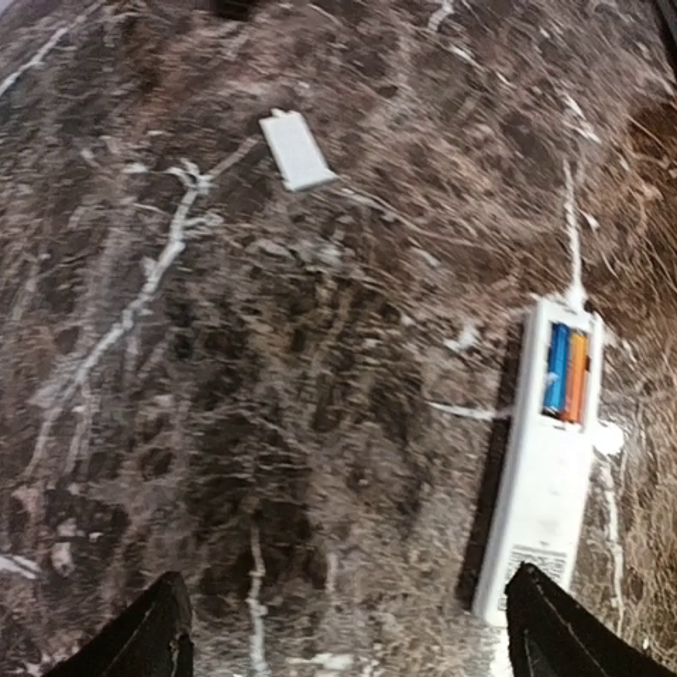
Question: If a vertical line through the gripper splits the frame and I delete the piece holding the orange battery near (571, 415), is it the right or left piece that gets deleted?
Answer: right

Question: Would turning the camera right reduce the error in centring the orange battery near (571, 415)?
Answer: yes

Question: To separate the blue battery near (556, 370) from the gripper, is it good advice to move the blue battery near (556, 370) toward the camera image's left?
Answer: no

